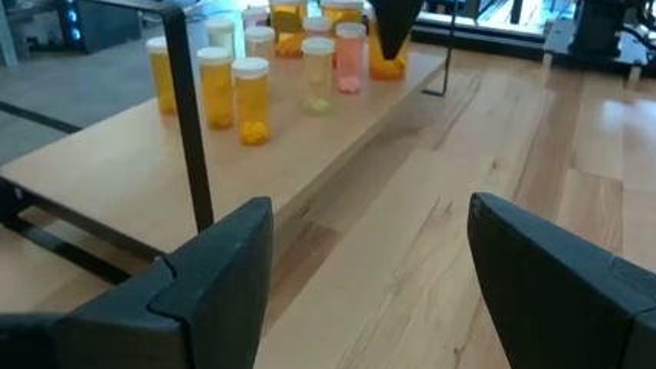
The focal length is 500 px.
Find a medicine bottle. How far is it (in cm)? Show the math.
Location: (245, 80)
Edges: (251, 57), (251, 145)
Size in pixels = 145 - 57 = 88 px
Real size ≈ 6.6 cm
Depth = focal length * real size / size in pixels = 500 * 6.6 / 88 = 37.5 cm
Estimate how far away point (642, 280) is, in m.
0.066
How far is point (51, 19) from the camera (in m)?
3.478
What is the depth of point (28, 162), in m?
0.352
